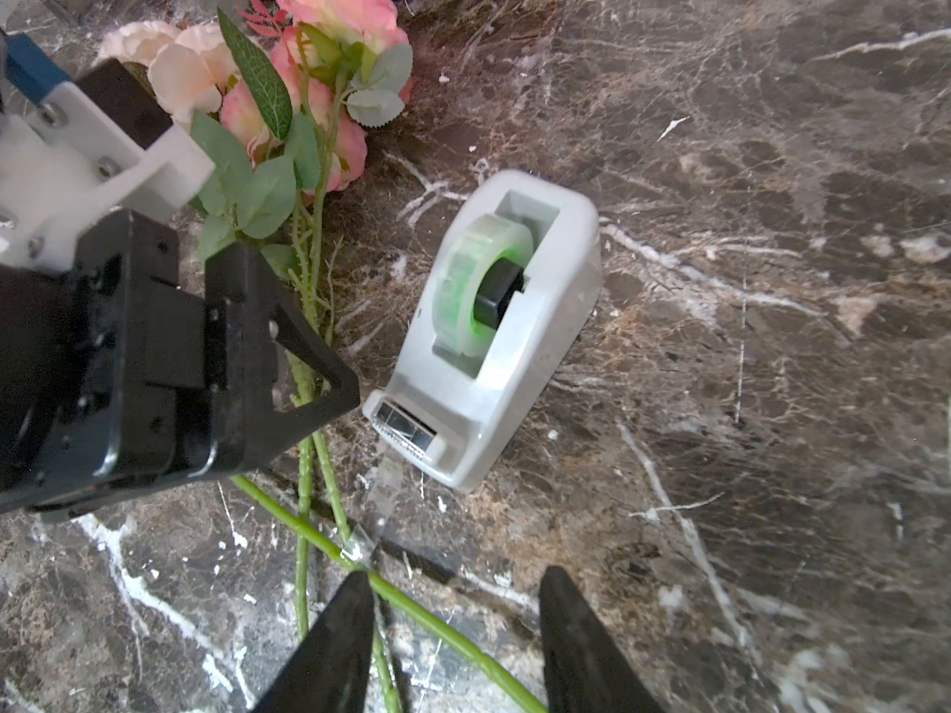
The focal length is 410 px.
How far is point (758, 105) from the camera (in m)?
0.192
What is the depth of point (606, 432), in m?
0.170
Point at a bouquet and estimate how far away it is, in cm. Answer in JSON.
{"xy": [279, 93], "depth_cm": 19.6}
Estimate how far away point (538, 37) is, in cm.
24.0
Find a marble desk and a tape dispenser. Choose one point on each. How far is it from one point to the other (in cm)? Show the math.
Marble desk: pixel (818, 313), depth: about 16.1 cm
Tape dispenser: pixel (504, 325), depth: about 15.0 cm
Offset in the image plane: about 12.7 cm
Depth offset = 16.1 - 15.0 = 1.1 cm
Total distance = sqrt(offset in the image plane^2 + depth offset^2) = sqrt(12.7^2 + 1.1^2) = 12.7 cm
